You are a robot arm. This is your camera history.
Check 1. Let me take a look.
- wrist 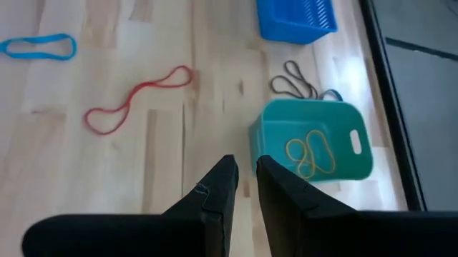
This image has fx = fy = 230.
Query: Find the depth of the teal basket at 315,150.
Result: 343 millimeters
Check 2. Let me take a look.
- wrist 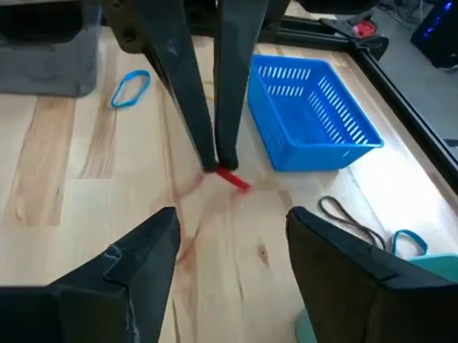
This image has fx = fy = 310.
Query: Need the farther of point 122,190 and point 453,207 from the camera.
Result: Point 453,207
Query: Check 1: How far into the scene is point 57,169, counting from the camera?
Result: 245 millimeters
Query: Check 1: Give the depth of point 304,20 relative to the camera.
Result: 409 millimeters
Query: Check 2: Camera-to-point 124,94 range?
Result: 361 millimeters
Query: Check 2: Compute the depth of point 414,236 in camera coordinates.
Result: 333 millimeters
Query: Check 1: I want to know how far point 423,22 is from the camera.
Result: 2049 millimeters
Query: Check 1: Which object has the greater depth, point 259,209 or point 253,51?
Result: Point 253,51
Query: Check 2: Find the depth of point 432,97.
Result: 2386 millimeters
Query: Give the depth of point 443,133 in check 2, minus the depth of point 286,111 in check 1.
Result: 1784 millimeters
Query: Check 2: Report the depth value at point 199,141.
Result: 110 millimeters
